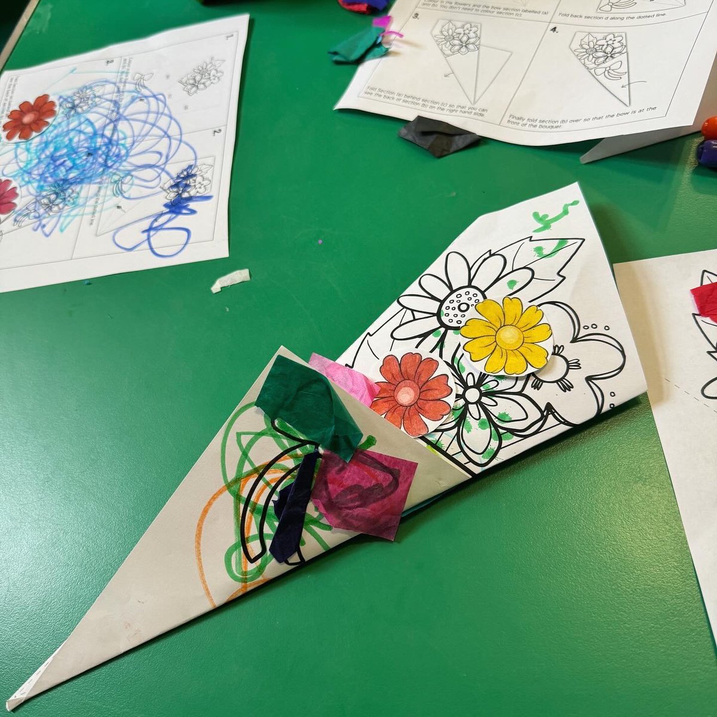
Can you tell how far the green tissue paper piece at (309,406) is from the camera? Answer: The camera is 325 millimeters from the green tissue paper piece at (309,406).
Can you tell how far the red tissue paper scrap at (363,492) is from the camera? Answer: The camera is 318 millimeters from the red tissue paper scrap at (363,492).
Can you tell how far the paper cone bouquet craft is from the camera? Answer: The camera is 325 millimeters from the paper cone bouquet craft.
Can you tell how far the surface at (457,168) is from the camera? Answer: The camera is 391 millimeters from the surface at (457,168).
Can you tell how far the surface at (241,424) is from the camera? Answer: The camera is 332 millimeters from the surface at (241,424).
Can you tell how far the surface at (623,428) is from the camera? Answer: The camera is 320 millimeters from the surface at (623,428).
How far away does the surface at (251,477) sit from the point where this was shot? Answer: I'd estimate 326 millimeters.
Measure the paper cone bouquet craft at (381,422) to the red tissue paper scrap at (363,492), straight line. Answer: Approximately 27 millimeters.
